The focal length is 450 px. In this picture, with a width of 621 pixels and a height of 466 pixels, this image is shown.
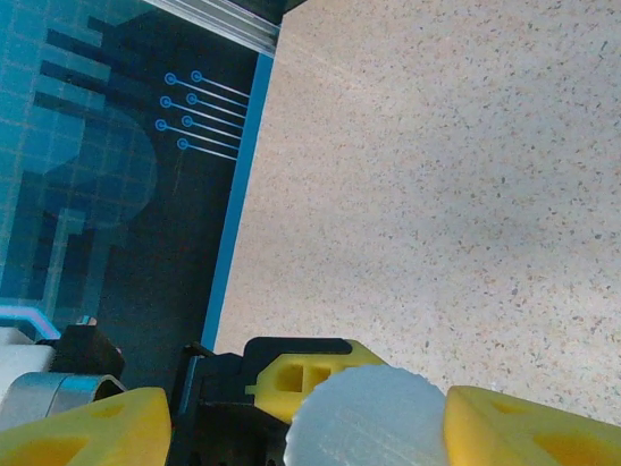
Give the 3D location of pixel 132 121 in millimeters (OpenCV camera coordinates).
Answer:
(-267, -167, 661)

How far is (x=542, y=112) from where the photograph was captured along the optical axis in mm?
321

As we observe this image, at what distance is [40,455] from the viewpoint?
0.227ft

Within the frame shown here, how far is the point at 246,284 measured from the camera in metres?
0.633

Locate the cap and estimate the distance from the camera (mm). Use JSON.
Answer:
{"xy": [371, 445], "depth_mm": 90}

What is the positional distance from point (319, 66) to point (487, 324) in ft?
1.316

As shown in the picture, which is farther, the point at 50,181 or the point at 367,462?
the point at 50,181

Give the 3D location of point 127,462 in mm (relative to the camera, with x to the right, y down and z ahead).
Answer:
(-30, 38, 71)

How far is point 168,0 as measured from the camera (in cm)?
66.2

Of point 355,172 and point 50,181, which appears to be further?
point 50,181

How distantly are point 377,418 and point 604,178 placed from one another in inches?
10.29

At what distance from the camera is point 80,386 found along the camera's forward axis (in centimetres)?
10.2

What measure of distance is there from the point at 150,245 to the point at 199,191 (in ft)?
0.389

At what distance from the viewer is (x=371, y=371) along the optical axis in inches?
4.00

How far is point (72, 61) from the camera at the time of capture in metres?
0.610

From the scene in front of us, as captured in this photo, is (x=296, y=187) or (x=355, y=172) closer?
(x=355, y=172)

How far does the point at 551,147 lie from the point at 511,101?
0.054 metres

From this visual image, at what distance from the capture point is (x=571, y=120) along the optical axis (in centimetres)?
30.3
